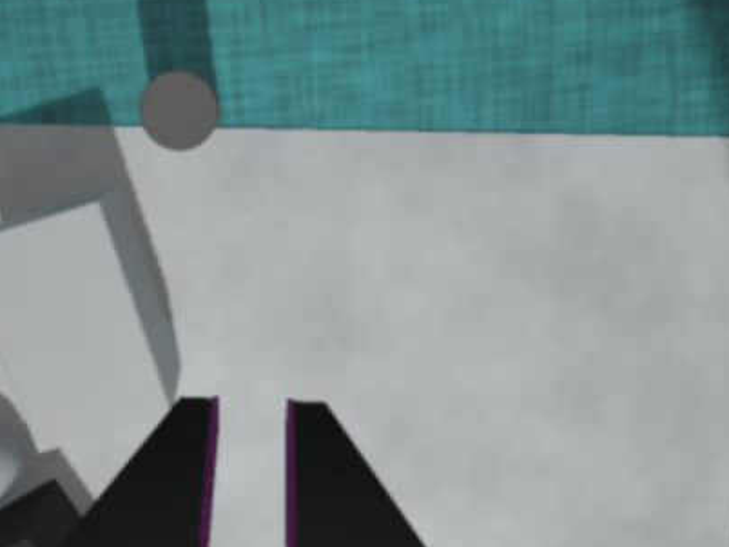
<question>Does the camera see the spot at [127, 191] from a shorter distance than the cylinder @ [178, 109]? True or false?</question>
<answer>False.</answer>
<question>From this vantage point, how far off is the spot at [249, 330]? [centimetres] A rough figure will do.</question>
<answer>Maybe 35cm.</answer>
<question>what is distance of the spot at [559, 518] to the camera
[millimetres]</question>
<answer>The depth is 391mm.</answer>
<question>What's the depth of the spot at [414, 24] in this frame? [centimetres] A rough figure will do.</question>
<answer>Looks like 33cm.</answer>
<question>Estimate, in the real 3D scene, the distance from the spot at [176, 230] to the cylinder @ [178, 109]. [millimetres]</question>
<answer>That's roughly 78mm.</answer>
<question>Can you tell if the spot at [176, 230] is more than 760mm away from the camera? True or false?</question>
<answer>False.</answer>
